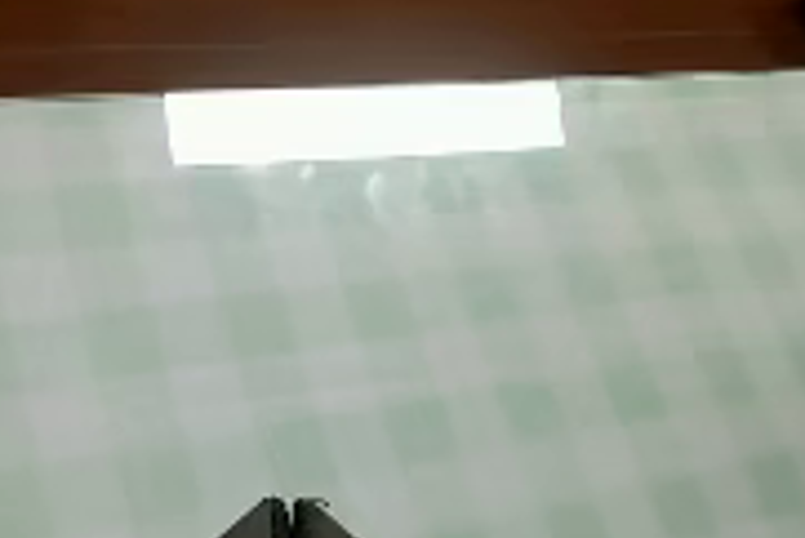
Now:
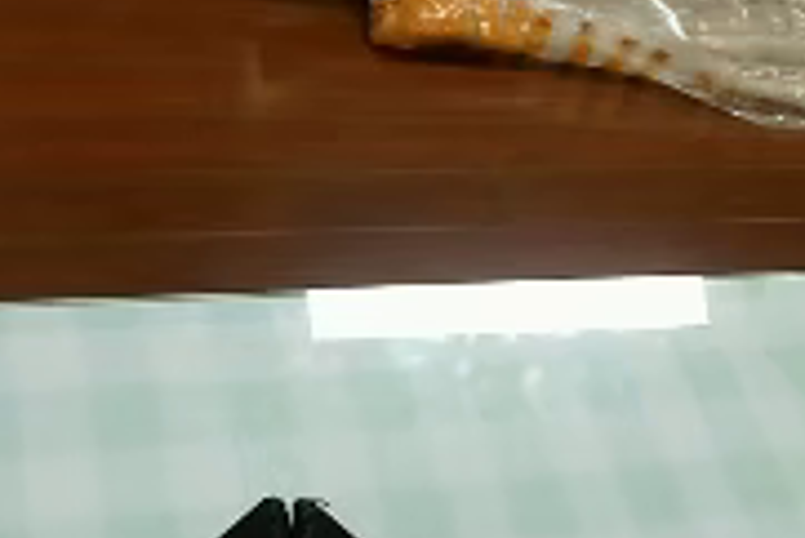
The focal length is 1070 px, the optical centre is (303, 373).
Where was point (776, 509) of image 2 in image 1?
[607, 312]
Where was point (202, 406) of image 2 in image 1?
[35, 214]
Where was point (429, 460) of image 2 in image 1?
[272, 267]
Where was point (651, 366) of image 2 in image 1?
[495, 174]
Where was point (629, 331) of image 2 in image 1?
[475, 139]
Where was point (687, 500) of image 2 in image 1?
[524, 305]
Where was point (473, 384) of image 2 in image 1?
[318, 191]
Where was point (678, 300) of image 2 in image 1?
[524, 108]
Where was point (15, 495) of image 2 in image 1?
out of view
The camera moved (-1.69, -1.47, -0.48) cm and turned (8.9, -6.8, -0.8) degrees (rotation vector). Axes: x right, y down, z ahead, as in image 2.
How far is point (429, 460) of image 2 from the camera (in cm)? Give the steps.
Same point in image 1: (272, 267)
Lens distortion: small
Without the rotation = (272, 267) rotated by (-8.9, 6.8, 0.8) degrees = (400, 434)
Disparity in x = 400 - 429 = -29 px
Pixels from centre = 400 - 303 = 97 px
Depth = (focal length × move right - pixels from centre × move ahead) / disparity = (1070 × (-1.69) - 97 × (-0.48)) / (-29) = (-1808.3 - (-46.56)) / (-29) = -1761.74 / (-29) = 60.7 cm
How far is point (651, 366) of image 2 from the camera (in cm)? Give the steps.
Same point in image 1: (495, 174)
Lens distortion: small
Without the rotation = (495, 174) rotated by (-8.9, 6.8, 0.8) degrees = (627, 343)
Disparity in x = 627 - 651 = -24 px
Pixels from centre = 627 - 303 = 324 px
Depth = (focal length × move right - pixels from centre × move ahead) / disparity = (1070 × (-1.69) - 324 × (-0.48)) / (-24) = (-1808.3 - (-155.52)) / (-24) = -1652.78 / (-24) = 68.9 cm
